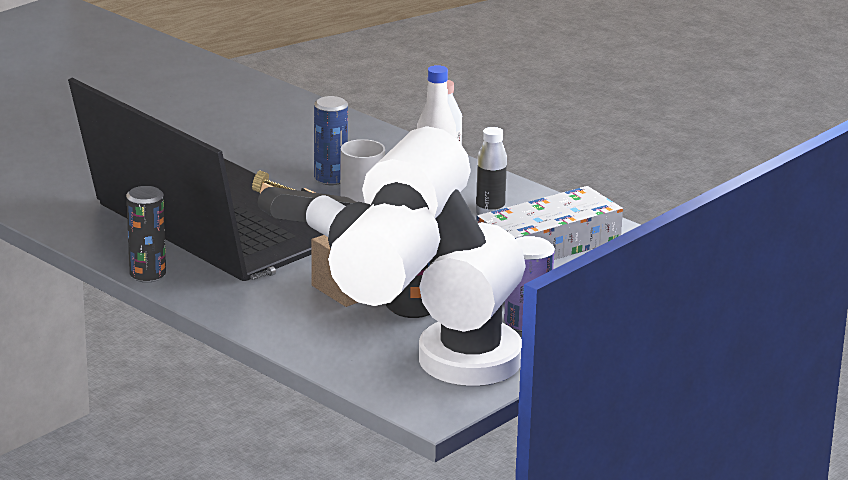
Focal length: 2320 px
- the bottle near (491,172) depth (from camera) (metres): 3.54
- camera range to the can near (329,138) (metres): 3.63
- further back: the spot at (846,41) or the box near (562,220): spot at (846,41)
